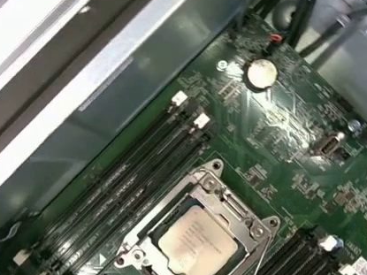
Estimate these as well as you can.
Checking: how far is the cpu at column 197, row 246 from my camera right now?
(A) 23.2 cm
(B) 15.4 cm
A
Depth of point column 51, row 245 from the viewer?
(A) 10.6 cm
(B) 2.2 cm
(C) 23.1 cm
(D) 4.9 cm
C
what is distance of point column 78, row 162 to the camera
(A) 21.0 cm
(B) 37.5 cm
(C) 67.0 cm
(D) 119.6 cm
A
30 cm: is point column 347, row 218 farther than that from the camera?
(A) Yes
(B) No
B
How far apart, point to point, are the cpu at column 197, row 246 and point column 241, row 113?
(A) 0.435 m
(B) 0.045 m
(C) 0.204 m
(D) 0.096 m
D
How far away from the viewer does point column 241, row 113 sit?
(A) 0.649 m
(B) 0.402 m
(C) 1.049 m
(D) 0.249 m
D
